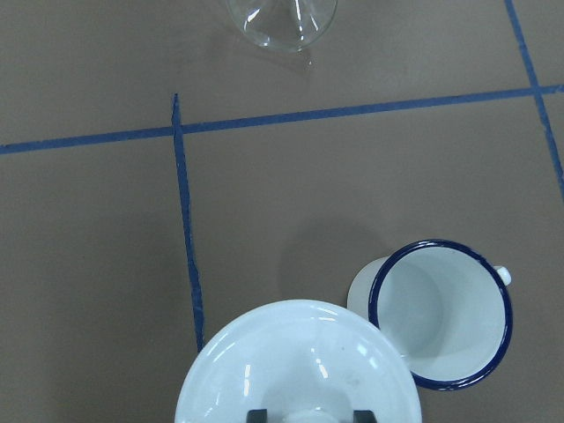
[request] Give the depth of point 166,200 relative to the camera. Use centimetres. Answer in JSON.
[reply] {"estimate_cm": 37.5}
[request] Depth reading at point 533,204 in centimetres? Answer in JSON.
[reply] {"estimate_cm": 41.0}
[request] Range to point 354,124 in centimetres? Answer in JSON.
[reply] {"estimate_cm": 40.5}
[request] Camera-to-point 288,39 range in centimetres? Answer in JSON.
[reply] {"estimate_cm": 41.4}
[request] Depth estimate for point 147,241, please. Use centimetres. Answer in JSON.
[reply] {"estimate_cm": 36.8}
[request] what's the real distance point 4,211 to point 147,241
Use centimetres. Answer in JSON.
[reply] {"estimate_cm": 12.7}
